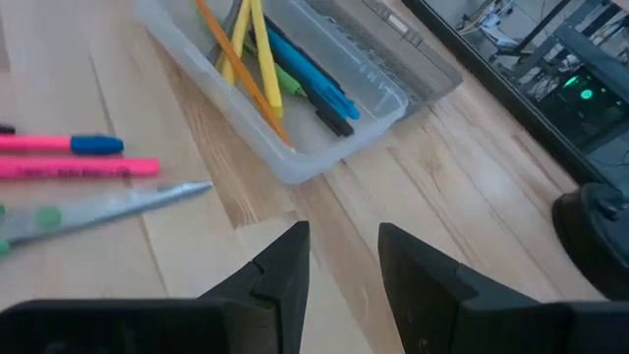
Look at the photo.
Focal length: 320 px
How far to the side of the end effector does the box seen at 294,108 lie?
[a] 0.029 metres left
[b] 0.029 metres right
a

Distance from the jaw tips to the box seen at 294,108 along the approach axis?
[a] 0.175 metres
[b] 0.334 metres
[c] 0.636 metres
a

